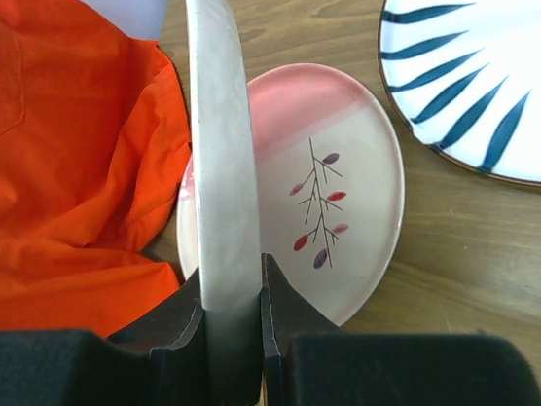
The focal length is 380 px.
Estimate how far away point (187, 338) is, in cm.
7.3
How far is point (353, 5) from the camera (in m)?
0.277
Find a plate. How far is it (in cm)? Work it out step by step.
Pixel: (327, 149)
Opposite edges: (320, 65), (342, 324)
Apparent size = sqrt((342 - 320)**2 + (324 - 65)**2) = 260 px
Actual size ~ 17.6 cm
Distance = focal length * actual size / apparent size = 380 * 17.6 / 260 = 25.7 cm
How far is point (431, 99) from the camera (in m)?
0.219
